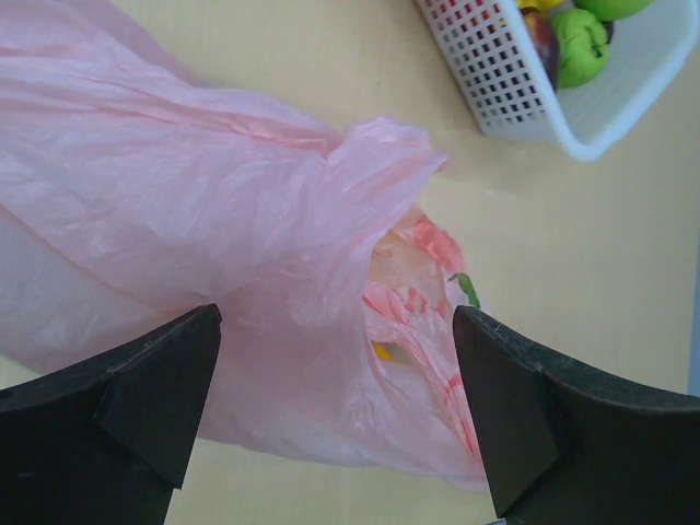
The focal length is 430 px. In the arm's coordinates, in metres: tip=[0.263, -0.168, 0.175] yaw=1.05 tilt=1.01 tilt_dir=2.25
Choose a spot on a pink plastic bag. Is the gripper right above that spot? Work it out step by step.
Pink plastic bag: pixel (111, 232)
Spot straight below the gripper: (222, 297)
Gap right in the picture ≈ -0.068 m
Gap up in the picture ≈ 0.032 m
Picture right, in the arm's axes = (cos(yaw), sin(yaw)) = (cos(1.05), sin(1.05)) = (0.498, 0.867)
Picture up, in the arm's axes = (-sin(yaw), cos(yaw)) = (-0.867, 0.498)
Move = gap right * picture right + gap up * picture up = -0.068 * (0.498, 0.867) + 0.032 * (-0.867, 0.498) = (-0.062, -0.043) m
New position = tip + move = (0.263, -0.168) + (-0.062, -0.043) = (0.201, -0.211) m
Length of the move = sqrt((-0.062)^2 + (-0.043)^2) = 0.075 m
Lined up (within 0.02 m)? 0.075 >= 0.02, so no
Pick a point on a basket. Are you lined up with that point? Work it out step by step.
Basket: pixel (482, 35)
Spot straight below the gripper: (222, 297)
Gap right in the picture ≈ 0.182 m
Gap up in the picture ≈ 0.200 m
Picture right, in the arm's axes = (cos(yaw), sin(yaw)) = (cos(1.05), sin(1.05)) = (0.498, 0.867)
Picture up, in the arm's axes = (-sin(yaw), cos(yaw)) = (-0.867, 0.498)
Move = gap right * picture right + gap up * picture up = 0.182 * (0.498, 0.867) + 0.200 * (-0.867, 0.498) = (-0.083, 0.257) m
New position = tip + move = (0.263, -0.168) + (-0.083, 0.257) = (0.180, 0.089) m
Length of the move = sqrt((-0.083)^2 + 0.257^2) = 0.270 m
Lined up (within 0.02 m)? 0.270 >= 0.02, so no
